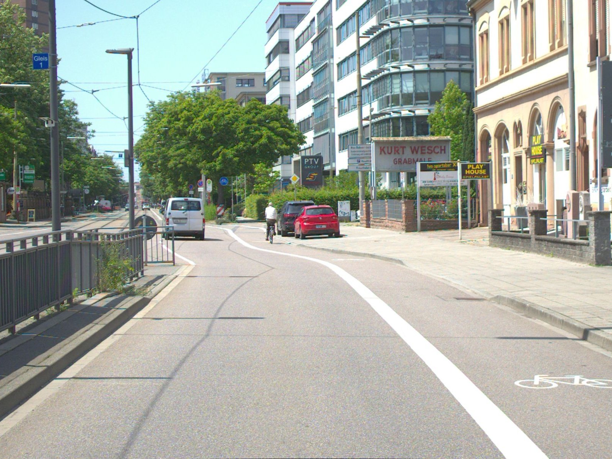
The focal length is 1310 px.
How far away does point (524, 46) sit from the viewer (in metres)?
47.6

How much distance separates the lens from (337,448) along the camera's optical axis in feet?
26.1

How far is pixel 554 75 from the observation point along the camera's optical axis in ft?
141

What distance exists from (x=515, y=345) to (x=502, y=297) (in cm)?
684

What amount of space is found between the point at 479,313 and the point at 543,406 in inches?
309

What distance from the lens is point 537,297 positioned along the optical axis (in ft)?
61.6

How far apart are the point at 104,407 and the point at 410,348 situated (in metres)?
4.59

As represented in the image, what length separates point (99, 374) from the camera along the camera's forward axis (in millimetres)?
11323

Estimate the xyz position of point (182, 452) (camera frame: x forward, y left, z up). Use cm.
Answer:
(785, 74, -133)

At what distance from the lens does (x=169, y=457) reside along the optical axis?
25.5ft

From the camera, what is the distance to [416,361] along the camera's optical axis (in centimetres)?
1228

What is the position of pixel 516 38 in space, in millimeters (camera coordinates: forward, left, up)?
(48883, -7873, 7064)

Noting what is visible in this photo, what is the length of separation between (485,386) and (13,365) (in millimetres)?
3946

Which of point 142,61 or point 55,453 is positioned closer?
point 55,453

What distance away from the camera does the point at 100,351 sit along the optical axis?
513 inches

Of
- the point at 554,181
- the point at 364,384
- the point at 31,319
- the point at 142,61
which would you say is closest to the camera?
the point at 364,384

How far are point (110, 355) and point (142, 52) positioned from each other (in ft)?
46.5

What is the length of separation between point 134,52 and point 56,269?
38.6ft

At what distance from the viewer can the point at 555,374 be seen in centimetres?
1144

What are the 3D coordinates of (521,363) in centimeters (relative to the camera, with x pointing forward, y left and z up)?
(1214, -200, -124)

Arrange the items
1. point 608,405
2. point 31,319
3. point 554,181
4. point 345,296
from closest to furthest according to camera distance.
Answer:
point 608,405
point 31,319
point 345,296
point 554,181

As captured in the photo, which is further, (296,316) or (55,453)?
(296,316)

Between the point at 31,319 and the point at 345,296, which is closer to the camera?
the point at 31,319
